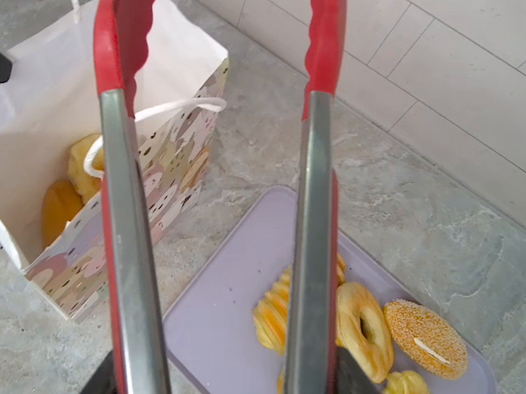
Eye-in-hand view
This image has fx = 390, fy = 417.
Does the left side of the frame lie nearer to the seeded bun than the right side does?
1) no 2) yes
1)
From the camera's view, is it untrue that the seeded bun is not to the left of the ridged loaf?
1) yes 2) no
2)
